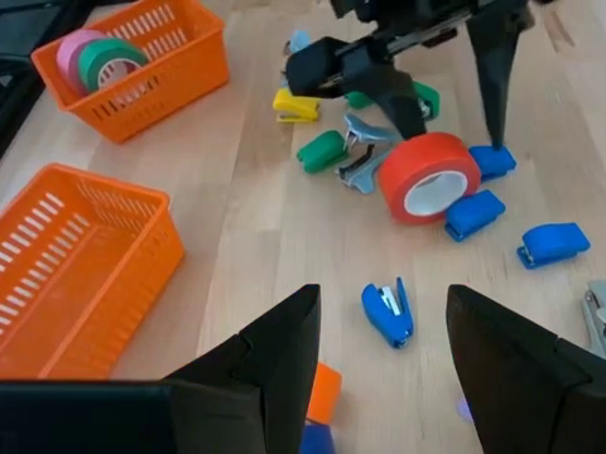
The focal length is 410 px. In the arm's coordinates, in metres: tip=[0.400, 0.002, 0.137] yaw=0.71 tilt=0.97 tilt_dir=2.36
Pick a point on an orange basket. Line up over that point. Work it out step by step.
Orange basket: at (51, 289)
Where the gripper would land: (396, 414)
Gap right in the image ~ -0.245 m
Gap up in the image ~ 0.091 m
Image right, in the arm's axes = (cos(yaw), sin(yaw)) = (cos(0.71), sin(0.71)) = (0.758, 0.652)
Image up, in the arm's axes = (-sin(yaw), cos(yaw)) = (-0.652, 0.758)
Move = gap right * image right + gap up * image up = -0.245 * (0.758, 0.652) + 0.091 * (-0.652, 0.758) = (-0.245, -0.091) m
New position = tip + move = (0.400, 0.002) + (-0.245, -0.091) = (0.155, -0.089) m
Distance to move = sqrt((-0.245)**2 + (-0.091)**2) = 0.261 m
Lined up before the move (within 0.02 m)? 0.261 >= 0.02, so no
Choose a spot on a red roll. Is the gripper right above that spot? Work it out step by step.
Red roll: at (429, 174)
Where the gripper would land: (396, 414)
Gap right in the image ~ 0.030 m
Gap up in the image ~ 0.121 m
Image right, in the arm's axes = (cos(yaw), sin(yaw)) = (cos(0.71), sin(0.71)) = (0.758, 0.652)
Image up, in the arm's axes = (-sin(yaw), cos(yaw)) = (-0.652, 0.758)
Move = gap right * image right + gap up * image up = 0.030 * (0.758, 0.652) + 0.121 * (-0.652, 0.758) = (-0.056, 0.111) m
New position = tip + move = (0.400, 0.002) + (-0.056, 0.111) = (0.344, 0.113) m
Distance to move = sqrt((-0.056)**2 + 0.111**2) = 0.124 m
Lined up (within 0.02 m)? 0.124 >= 0.02, so no
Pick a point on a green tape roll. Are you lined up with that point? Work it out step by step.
Green tape roll: at (106, 51)
Where the gripper would land: (396, 414)
Gap right in the image ~ -0.228 m
Gap up in the image ~ 0.286 m
Image right, in the arm's axes = (cos(yaw), sin(yaw)) = (cos(0.71), sin(0.71)) = (0.758, 0.652)
Image up, in the arm's axes = (-sin(yaw), cos(yaw)) = (-0.652, 0.758)
Move = gap right * image right + gap up * image up = -0.228 * (0.758, 0.652) + 0.286 * (-0.652, 0.758) = (-0.359, 0.068) m
New position = tip + move = (0.400, 0.002) + (-0.359, 0.068) = (0.041, 0.070) m
Distance to move = sqrt((-0.359)**2 + 0.068**2) = 0.365 m
Lined up (within 0.02 m)? 0.365 >= 0.02, so no
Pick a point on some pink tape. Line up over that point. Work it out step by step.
Pink tape: at (78, 38)
Where the gripper would land: (396, 414)
Gap right in the image ~ -0.258 m
Gap up in the image ~ 0.303 m
Image right, in the arm's axes = (cos(yaw), sin(yaw)) = (cos(0.71), sin(0.71)) = (0.758, 0.652)
Image up, in the arm's axes = (-sin(yaw), cos(yaw)) = (-0.652, 0.758)
Move = gap right * image right + gap up * image up = -0.258 * (0.758, 0.652) + 0.303 * (-0.652, 0.758) = (-0.393, 0.061) m
New position = tip + move = (0.400, 0.002) + (-0.393, 0.061) = (0.007, 0.063) m
Distance to move = sqrt((-0.393)**2 + 0.061**2) = 0.398 m
Lined up before the move (within 0.02 m)? 0.398 >= 0.02, so no
